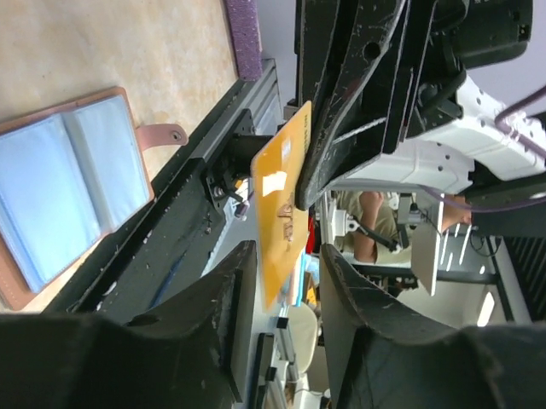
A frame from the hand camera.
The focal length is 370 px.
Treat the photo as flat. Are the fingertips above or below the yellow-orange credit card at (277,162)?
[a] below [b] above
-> [a]
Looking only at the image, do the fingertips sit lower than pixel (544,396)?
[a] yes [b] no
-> [b]
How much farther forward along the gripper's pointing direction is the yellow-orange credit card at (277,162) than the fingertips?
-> 2.2 centimeters.
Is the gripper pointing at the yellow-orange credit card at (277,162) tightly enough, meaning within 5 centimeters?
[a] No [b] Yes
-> [b]
